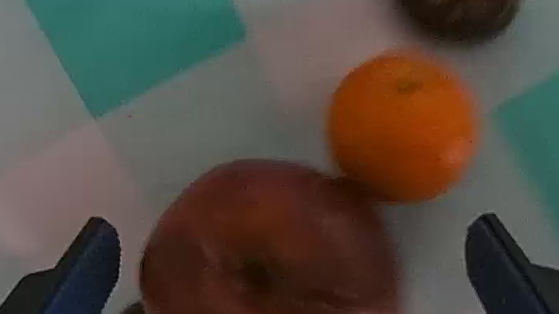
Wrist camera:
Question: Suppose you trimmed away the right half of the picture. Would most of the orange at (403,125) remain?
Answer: No.

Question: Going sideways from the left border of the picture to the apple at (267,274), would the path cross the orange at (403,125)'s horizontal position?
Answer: No.

